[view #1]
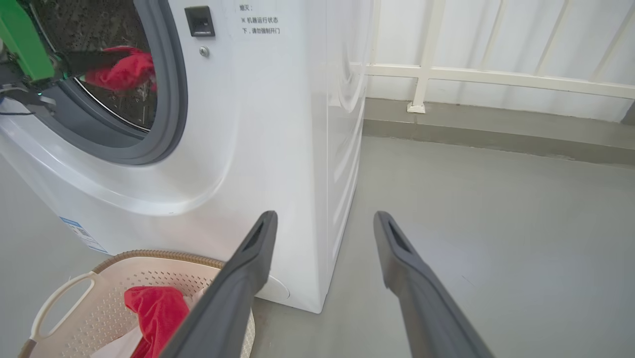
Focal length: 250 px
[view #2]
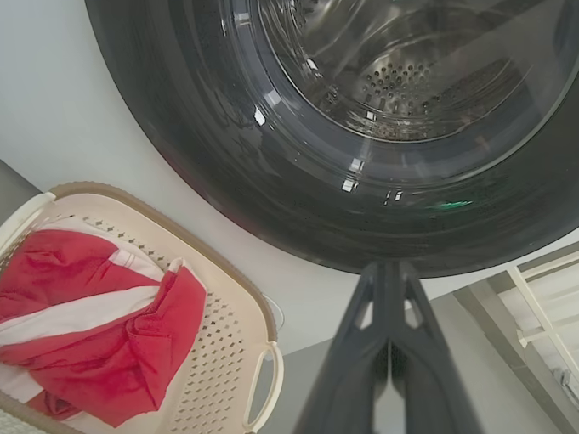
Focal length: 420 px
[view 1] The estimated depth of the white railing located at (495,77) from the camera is 82.4 centimetres.
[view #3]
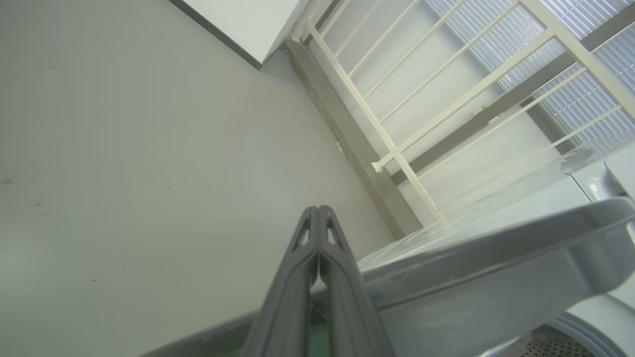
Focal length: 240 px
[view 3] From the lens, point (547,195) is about 32.8 centimetres away.
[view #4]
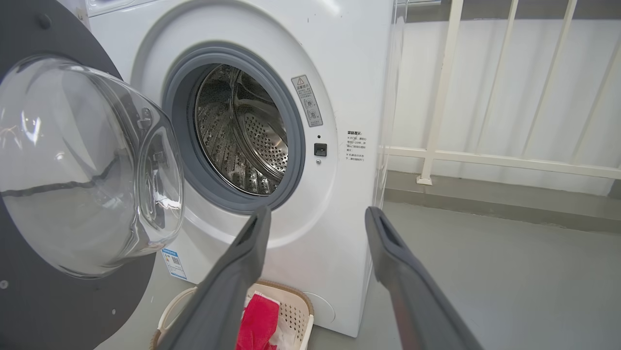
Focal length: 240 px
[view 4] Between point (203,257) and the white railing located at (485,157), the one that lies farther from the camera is the white railing located at (485,157).
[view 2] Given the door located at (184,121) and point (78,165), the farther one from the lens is point (78,165).
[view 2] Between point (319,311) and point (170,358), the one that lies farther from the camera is point (319,311).
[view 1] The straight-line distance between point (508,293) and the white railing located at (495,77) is 72.4 centimetres.
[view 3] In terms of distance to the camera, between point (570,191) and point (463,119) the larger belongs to point (463,119).
